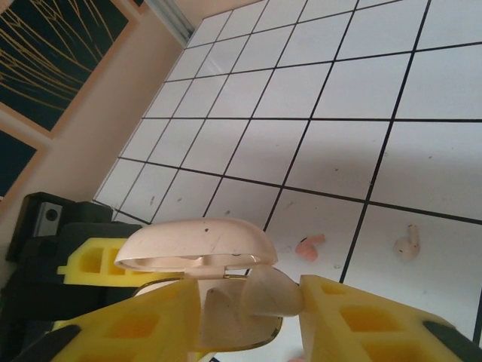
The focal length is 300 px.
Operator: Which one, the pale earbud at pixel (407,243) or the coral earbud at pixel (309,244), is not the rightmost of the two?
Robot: The coral earbud
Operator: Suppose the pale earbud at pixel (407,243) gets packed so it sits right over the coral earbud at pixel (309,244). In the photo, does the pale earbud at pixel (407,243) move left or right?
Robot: Left
